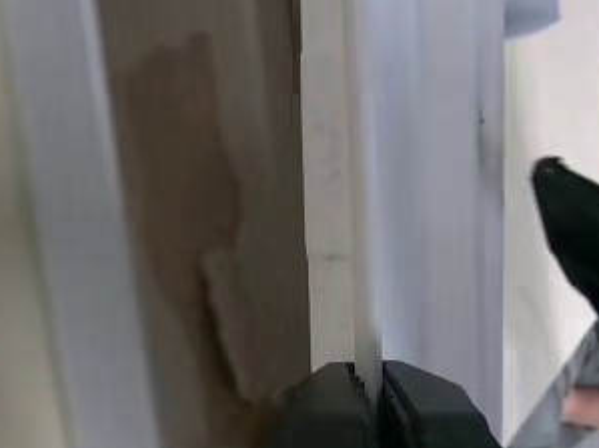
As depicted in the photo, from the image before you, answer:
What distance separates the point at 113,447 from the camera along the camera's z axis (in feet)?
0.441

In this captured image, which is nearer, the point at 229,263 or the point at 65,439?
the point at 65,439

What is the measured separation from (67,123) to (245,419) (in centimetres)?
7.2

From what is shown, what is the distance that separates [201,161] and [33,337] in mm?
52

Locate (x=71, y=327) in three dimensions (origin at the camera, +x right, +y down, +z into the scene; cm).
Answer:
(-4.0, 1.8, 13.5)

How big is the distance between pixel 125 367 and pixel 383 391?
6.1 centimetres

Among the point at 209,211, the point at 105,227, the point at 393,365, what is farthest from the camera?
the point at 209,211

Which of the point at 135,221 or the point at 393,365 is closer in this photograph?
the point at 393,365

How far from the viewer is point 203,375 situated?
156mm

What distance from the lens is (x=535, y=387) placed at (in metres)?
0.378

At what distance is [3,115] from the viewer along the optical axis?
5.10 inches

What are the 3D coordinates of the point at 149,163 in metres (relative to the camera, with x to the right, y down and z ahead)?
(-0.028, -0.011, 0.149)

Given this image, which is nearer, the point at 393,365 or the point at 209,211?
the point at 393,365

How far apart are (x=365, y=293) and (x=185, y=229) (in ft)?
0.228

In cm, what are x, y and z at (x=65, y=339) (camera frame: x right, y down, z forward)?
(-4.1, 2.0, 13.5)

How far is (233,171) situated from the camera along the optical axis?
17.1 centimetres

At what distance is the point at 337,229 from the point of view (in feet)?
0.330

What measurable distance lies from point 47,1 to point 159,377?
68 mm

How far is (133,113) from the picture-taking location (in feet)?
0.482

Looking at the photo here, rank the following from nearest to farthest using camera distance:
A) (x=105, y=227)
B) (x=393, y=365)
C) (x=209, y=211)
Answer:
(x=393, y=365) → (x=105, y=227) → (x=209, y=211)

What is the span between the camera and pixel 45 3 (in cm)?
13.0

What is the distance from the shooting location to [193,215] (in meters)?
0.159
